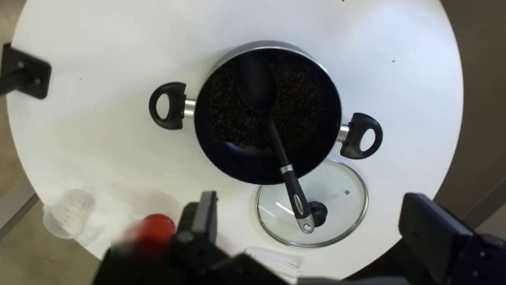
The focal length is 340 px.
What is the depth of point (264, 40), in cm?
58.4
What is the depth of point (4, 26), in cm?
129.2
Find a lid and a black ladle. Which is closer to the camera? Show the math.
Lid: pixel (338, 209), depth ≈ 75.4 cm
Black ladle: pixel (278, 142), depth ≈ 59.2 cm
Compare the depths: 59.2 < 75.4
Answer: black ladle
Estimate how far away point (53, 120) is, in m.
0.67
